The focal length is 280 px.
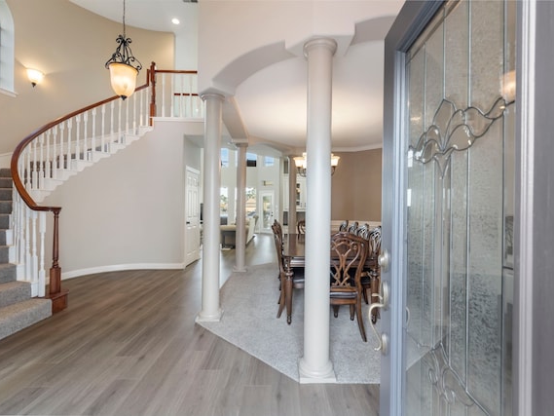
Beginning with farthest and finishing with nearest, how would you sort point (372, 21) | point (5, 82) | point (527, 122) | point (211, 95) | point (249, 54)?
1. point (5, 82)
2. point (211, 95)
3. point (249, 54)
4. point (372, 21)
5. point (527, 122)

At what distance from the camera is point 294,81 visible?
2981mm

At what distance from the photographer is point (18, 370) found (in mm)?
2202

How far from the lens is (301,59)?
8.30 ft

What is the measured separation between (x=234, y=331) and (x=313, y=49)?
2668 mm

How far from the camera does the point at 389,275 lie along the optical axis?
3.60ft

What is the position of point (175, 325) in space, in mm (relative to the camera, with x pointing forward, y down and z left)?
(3025, 1254, 1074)

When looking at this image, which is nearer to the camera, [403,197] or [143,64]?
[403,197]

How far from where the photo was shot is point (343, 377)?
2.10m

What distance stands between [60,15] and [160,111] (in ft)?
7.61

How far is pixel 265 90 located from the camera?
10.7 feet

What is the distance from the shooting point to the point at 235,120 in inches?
167

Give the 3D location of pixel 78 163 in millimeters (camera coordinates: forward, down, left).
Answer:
(4723, -734, 3251)

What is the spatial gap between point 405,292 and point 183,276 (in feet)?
15.4

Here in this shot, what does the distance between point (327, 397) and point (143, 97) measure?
6.04 meters

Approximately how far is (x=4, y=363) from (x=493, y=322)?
3.27 metres

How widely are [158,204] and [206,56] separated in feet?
11.6

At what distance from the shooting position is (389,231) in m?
1.11

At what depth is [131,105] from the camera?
5853 mm

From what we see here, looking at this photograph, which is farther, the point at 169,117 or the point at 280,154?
the point at 280,154

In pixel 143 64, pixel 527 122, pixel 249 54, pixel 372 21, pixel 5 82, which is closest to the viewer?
pixel 527 122

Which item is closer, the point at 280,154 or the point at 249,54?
the point at 249,54

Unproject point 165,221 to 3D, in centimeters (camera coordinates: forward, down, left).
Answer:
(567, 27, 222)
